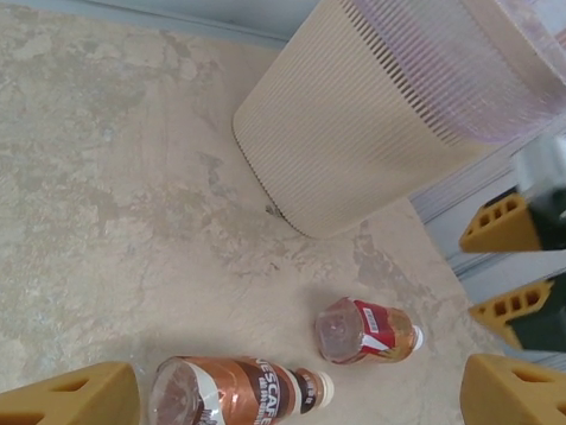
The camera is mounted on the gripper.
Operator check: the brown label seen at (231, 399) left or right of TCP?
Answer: Left
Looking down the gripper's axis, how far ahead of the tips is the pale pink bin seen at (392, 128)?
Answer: About 34.2 centimeters
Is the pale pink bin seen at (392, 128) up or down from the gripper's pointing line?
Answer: Down
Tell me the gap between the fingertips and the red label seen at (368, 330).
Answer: About 35.5 centimeters
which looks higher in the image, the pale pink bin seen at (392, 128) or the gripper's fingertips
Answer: The pale pink bin seen at (392, 128)
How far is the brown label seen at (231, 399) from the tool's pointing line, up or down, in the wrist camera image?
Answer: 17.4 centimeters down
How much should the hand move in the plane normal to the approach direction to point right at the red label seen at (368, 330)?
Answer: 6.9 centimeters right, 22.1 centimeters down
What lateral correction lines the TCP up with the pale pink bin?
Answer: 8.8 centimeters right
